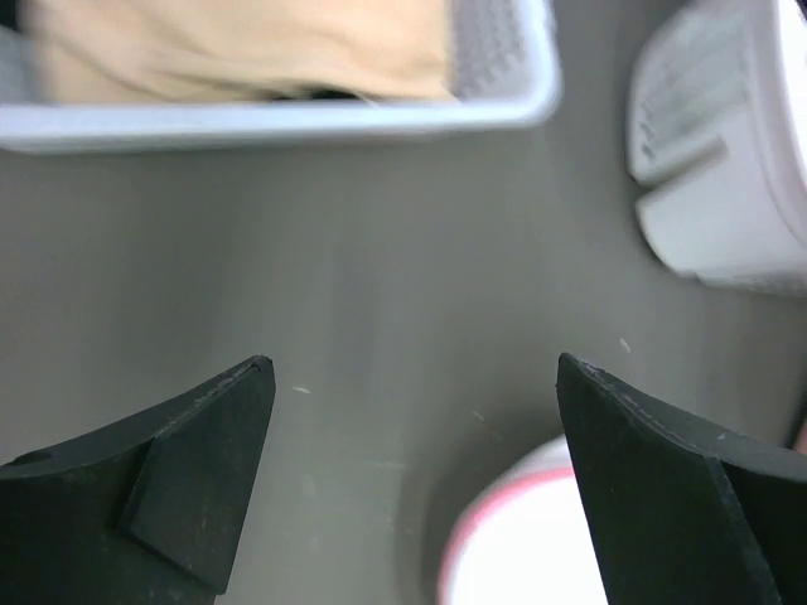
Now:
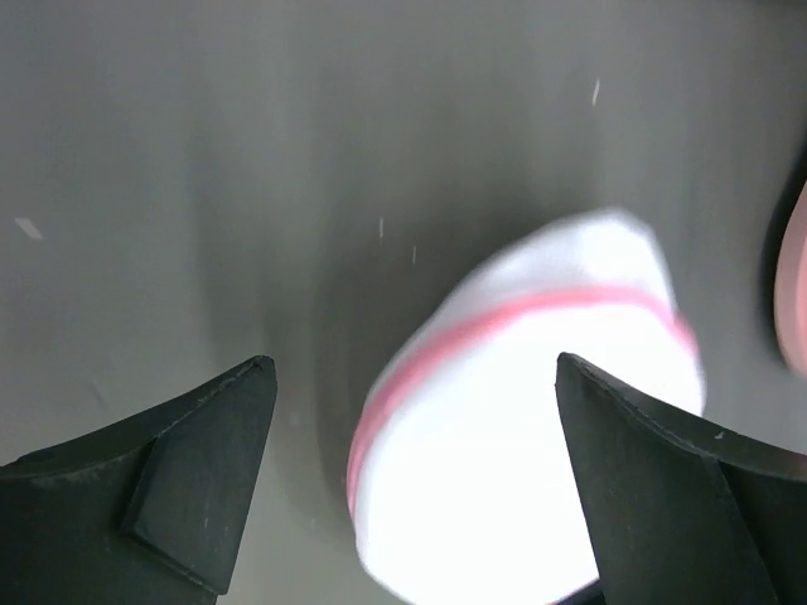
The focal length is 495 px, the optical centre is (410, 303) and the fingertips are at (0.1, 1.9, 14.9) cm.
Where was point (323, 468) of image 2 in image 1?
[421, 563]
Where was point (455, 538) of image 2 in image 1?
out of view
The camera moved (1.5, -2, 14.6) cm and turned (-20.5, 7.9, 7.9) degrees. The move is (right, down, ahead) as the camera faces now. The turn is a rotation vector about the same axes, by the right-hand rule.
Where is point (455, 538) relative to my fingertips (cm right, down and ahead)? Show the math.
Match in image 1: out of view, so can't triangulate
Depth ≈ 19.6 cm
Right of the camera = (x - centre x) · depth / focal length = (455 - 410) · 19.6 / 495 = 1.8 cm
Down from the camera = (y - centre y) · depth / focal length = (538 - 303) · 19.6 / 495 = 9.3 cm
Offset = (right, down, depth) - fingertips = (1.8, 9.3, 19.6) - (0.1, 1.9, 14.9) = (1.7, 7.4, 4.7) cm
Would closing now pinch that exact spot? no
